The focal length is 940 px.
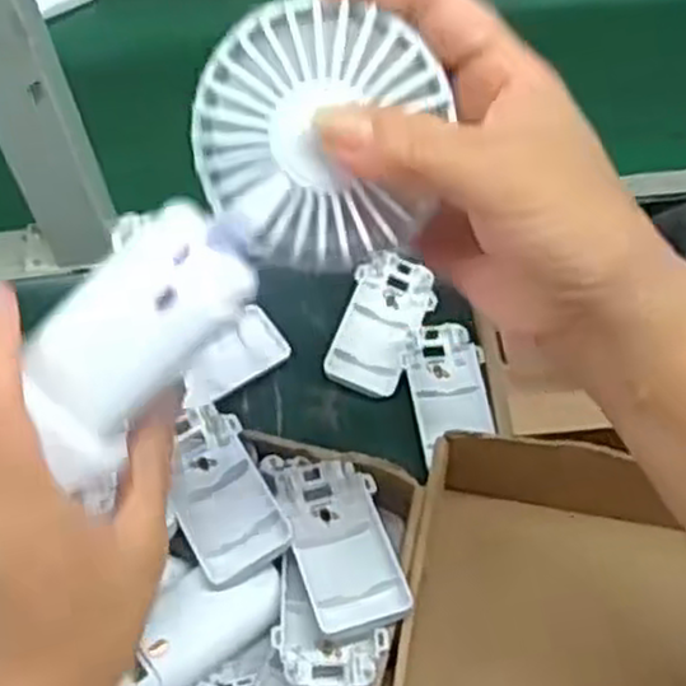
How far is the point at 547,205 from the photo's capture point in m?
0.293

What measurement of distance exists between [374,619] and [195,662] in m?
0.085

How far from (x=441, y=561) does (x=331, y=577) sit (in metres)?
0.080

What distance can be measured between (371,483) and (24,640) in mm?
203

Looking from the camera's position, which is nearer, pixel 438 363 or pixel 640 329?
pixel 640 329

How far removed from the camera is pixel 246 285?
1.045 feet

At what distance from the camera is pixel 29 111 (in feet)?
1.624

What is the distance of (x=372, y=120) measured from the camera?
28.3 centimetres

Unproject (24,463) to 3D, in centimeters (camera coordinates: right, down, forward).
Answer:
(-10.3, 3.9, 30.8)

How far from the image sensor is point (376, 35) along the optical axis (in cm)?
29.7

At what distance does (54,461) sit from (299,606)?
0.543 ft

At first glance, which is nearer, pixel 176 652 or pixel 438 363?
pixel 176 652

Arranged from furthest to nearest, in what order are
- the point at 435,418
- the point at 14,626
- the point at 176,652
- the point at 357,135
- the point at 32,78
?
the point at 435,418, the point at 32,78, the point at 176,652, the point at 14,626, the point at 357,135

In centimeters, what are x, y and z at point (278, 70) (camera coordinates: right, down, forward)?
(-2.0, -8.4, 29.4)

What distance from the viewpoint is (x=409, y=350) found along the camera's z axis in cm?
57.2

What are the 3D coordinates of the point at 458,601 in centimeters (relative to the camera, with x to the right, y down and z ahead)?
(6.4, 14.2, 51.3)

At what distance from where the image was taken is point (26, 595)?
0.315 metres

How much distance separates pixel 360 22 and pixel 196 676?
0.971 ft

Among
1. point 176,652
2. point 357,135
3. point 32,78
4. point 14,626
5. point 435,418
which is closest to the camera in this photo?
point 357,135

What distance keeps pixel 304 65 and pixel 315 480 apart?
0.249 metres

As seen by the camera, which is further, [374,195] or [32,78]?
[32,78]

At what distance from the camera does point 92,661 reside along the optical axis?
0.335m

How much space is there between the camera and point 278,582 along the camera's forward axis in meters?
0.453
